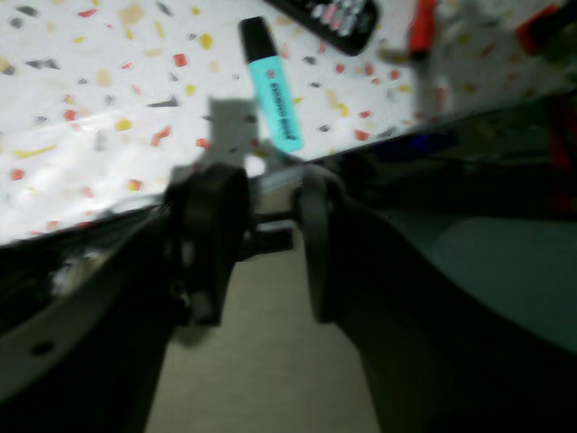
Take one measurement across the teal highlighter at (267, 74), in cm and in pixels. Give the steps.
True size ≈ 10.6 cm
Edge pixels: (252, 18), (289, 152)
Size in the image = √((289 − 252)² + (152 − 18)²) = 139 px
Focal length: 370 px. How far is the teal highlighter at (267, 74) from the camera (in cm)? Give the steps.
Distance from the camera = focal length × true size ÷ size in the image = 370 × 10.6 ÷ 139 = 28.2 cm
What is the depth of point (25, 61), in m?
0.25
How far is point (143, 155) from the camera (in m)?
0.27
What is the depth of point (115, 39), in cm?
26.3
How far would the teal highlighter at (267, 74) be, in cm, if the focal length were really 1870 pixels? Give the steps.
Distance from the camera = focal length × true size ÷ size in the image = 1870 × 10.6 ÷ 139 = 142.6 cm
